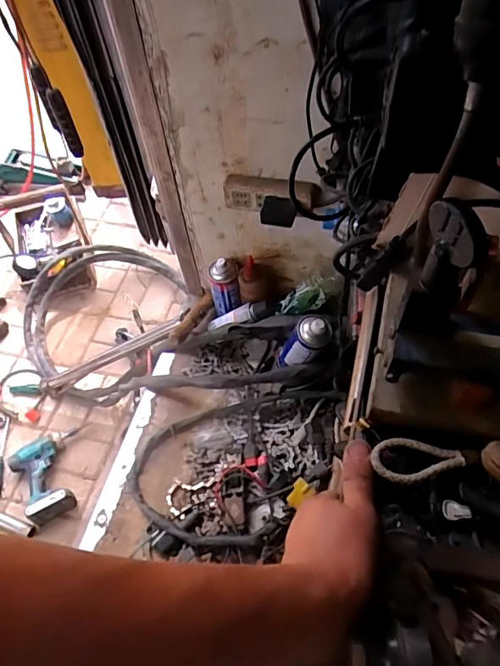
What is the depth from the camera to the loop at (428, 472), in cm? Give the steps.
Opposite edges: (374, 446), (464, 466)
Actual span across the line of sight: about 6.6 cm
Apparent span = sqrt((464 - 374)^2 + (466 - 446)^2) = 92 px
Focal length: about 480 px
Depth = focal length * actual span / apparent span = 480 * 6.6 / 92 = 34.4 cm
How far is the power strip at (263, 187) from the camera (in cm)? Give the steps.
Opposite edges: (223, 190), (316, 200)
Actual span across the line of sight: about 16.2 cm
Apparent span = sqrt((316 - 223)^2 + (200 - 190)^2) = 94 px
Depth = focal length * actual span / apparent span = 480 * 16.2 / 94 = 82.7 cm
